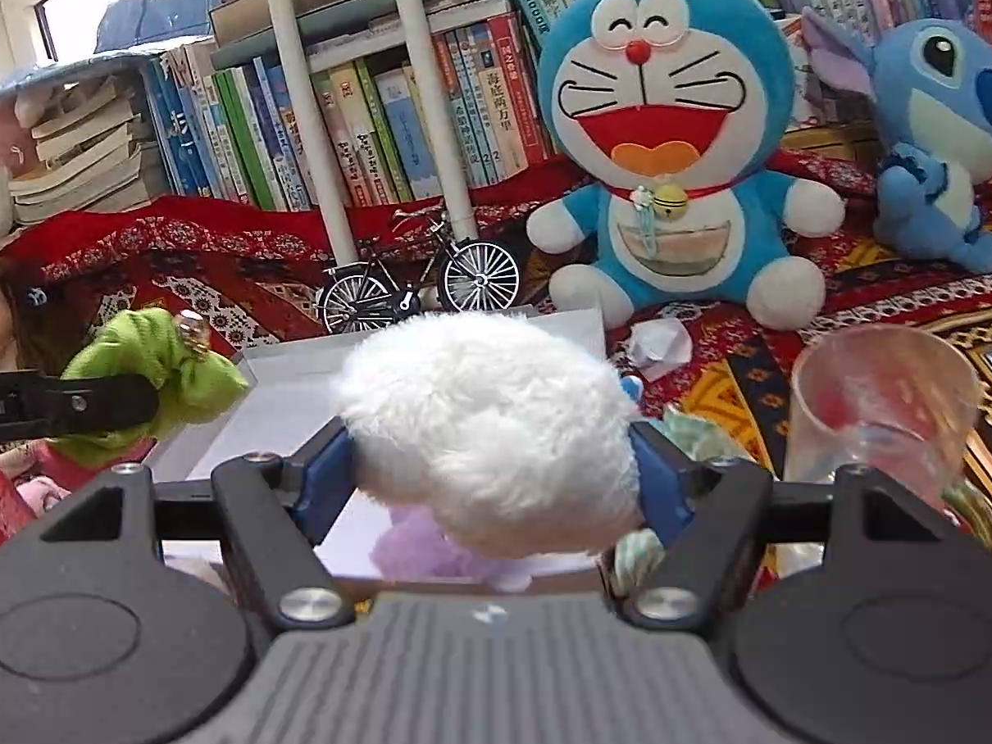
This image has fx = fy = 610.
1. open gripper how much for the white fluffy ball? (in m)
0.060
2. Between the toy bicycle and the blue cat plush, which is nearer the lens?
blue cat plush
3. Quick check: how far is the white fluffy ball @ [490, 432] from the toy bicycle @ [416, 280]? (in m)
0.398
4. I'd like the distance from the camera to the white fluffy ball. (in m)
0.127
